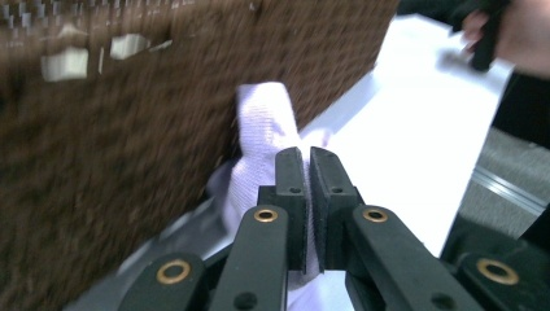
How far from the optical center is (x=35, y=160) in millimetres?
83

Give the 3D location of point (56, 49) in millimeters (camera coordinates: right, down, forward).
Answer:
(-57, -27, 72)

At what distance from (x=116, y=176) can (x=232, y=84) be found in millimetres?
66

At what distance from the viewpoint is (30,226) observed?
0.308ft

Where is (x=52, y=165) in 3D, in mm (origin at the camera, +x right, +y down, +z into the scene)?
(-71, 3, 88)

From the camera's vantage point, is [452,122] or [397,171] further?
[452,122]

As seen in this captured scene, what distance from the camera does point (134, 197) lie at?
127 millimetres

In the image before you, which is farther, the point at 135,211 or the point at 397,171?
the point at 397,171

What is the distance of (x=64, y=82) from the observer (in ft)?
0.256

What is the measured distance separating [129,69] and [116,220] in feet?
0.233

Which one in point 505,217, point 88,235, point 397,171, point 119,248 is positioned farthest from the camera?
point 505,217

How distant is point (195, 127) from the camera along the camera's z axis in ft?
0.437

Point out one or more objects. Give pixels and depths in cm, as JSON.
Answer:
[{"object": "pale weave", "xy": [262, 130], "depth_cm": 12.8}]

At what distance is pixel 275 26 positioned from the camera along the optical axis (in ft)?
0.452

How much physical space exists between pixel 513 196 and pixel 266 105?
145.3 cm

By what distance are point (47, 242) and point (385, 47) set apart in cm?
40.7

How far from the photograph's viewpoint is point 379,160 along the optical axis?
228 mm

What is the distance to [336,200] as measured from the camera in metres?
0.079
